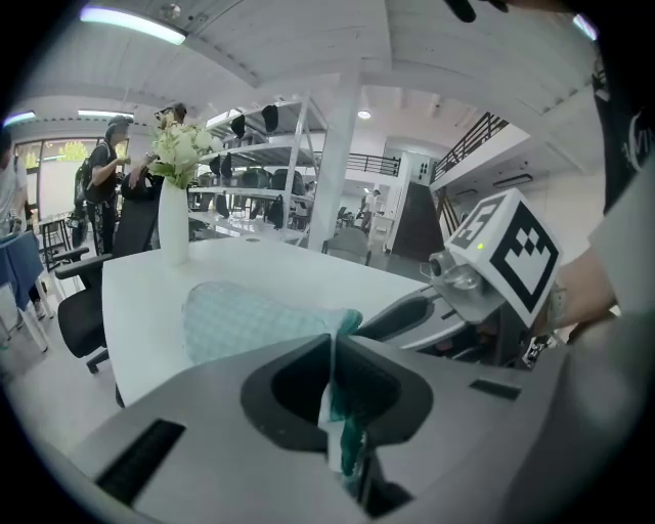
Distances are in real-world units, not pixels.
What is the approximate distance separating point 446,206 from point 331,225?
14.037ft

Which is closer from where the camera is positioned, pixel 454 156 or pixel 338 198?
pixel 338 198

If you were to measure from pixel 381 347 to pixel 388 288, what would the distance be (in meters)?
0.335

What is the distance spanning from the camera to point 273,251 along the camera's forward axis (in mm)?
517

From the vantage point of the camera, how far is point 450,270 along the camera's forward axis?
0.113 meters

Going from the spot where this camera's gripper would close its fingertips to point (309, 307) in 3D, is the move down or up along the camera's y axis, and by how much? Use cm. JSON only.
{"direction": "down", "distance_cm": 2.8}

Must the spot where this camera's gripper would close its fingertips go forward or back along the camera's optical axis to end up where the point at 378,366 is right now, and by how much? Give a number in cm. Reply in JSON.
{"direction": "back", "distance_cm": 4.5}

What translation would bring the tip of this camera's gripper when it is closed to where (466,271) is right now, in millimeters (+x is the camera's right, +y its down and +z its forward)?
(98, -45, -12)

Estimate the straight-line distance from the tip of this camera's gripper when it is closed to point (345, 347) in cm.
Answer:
1.9

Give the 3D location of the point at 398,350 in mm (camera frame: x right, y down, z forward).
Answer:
(38, 50, 75)

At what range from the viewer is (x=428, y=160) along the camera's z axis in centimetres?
523.3

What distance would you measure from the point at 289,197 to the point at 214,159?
1087 mm

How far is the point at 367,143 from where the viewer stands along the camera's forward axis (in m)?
5.311

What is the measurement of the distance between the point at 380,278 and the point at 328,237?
1275mm

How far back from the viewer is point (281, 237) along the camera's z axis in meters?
1.294

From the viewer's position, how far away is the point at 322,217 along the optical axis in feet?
5.197

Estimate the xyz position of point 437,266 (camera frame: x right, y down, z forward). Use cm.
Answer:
(10.0, 0.6, 12.6)

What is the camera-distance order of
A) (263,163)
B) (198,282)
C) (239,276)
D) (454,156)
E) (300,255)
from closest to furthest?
1. (198,282)
2. (239,276)
3. (300,255)
4. (263,163)
5. (454,156)

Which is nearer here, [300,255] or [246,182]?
[300,255]

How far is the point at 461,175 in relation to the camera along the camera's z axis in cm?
290.2

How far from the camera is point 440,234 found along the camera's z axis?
3818mm

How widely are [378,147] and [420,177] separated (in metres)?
2.187

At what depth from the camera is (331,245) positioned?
5.462 ft

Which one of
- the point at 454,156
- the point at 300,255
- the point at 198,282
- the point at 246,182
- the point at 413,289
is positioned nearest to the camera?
the point at 198,282

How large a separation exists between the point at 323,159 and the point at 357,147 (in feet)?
18.202

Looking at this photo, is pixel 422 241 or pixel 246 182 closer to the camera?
pixel 246 182

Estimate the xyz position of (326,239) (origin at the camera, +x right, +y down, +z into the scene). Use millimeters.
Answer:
(-32, -219, 1631)
